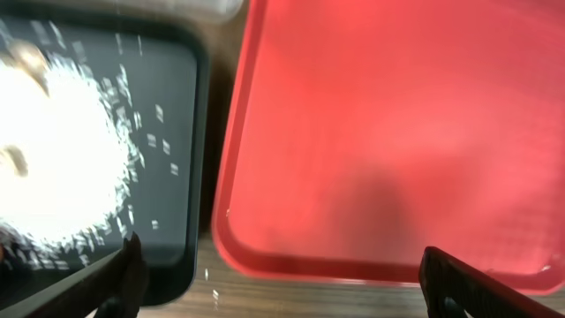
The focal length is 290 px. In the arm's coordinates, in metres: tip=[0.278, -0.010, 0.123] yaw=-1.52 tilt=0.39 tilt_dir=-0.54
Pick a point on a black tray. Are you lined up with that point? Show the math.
Black tray: at (165, 64)
Spot straight below the gripper: (242, 178)
Gap right in the image: about -0.055 m
Gap up in the image: about 0.087 m
Image right, in the arm's axes = (cos(yaw), sin(yaw)) = (cos(-1.52), sin(-1.52)) = (0.051, -0.999)
Image up, in the arm's axes = (-sin(yaw), cos(yaw)) = (0.999, 0.051)
Move = gap right * image right + gap up * image up = -0.055 * (0.051, -0.999) + 0.087 * (0.999, 0.051) = (0.084, 0.059) m
Goal = tip + move = (0.278, -0.010) + (0.084, 0.059) = (0.362, 0.049) m
Length of the move = sqrt(0.084^2 + 0.059^2) = 0.103 m
Lined up (within 0.02 m)? 0.103 >= 0.02, so no
